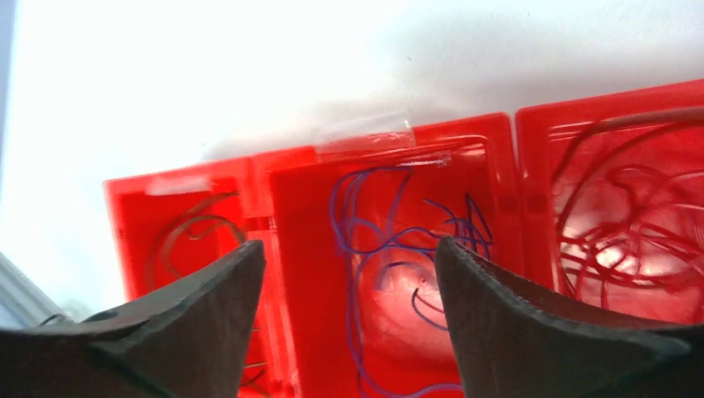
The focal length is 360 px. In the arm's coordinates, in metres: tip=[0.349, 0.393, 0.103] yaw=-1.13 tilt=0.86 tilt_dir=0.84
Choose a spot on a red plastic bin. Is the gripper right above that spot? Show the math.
Red plastic bin: at (614, 176)
Going straight down, the gripper lands at: (401, 216)
Offset right in the image ≈ 0.109 m
Offset up in the image ≈ 0.026 m
Image right, in the arm's axes = (cos(yaw), sin(yaw)) = (cos(-1.13), sin(-1.13)) = (0.427, -0.904)
Image up, in the arm's axes = (-sin(yaw), cos(yaw)) = (0.904, 0.427)
Move = offset right * image right + offset up * image up = 0.109 * (0.427, -0.904) + 0.026 * (0.904, 0.427) = (0.070, -0.087) m
Goal = tip + move = (0.349, 0.393) + (0.070, -0.087) = (0.419, 0.306) m
Distance to move = sqrt(0.070^2 + (-0.087)^2) = 0.112 m
Lined up (within 0.02 m)? 0.112 >= 0.02, so no
